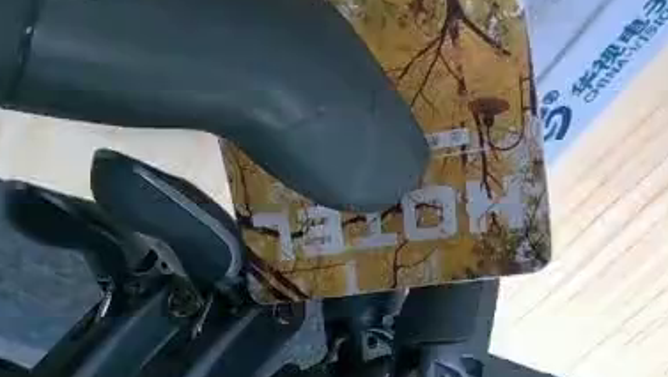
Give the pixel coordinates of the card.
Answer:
(403, 48)

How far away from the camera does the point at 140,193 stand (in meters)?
0.13

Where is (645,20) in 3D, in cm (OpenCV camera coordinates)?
(5.4, -2.9, 13.1)

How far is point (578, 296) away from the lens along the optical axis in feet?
0.65

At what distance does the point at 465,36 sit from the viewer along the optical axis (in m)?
0.11

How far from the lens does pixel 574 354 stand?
218 mm

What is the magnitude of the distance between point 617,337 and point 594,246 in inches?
1.77

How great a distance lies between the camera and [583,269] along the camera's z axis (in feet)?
0.62

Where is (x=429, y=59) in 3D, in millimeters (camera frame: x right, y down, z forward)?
(14, -18, 110)

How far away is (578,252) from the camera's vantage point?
0.18m

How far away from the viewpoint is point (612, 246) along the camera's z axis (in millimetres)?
185

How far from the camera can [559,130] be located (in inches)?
5.77
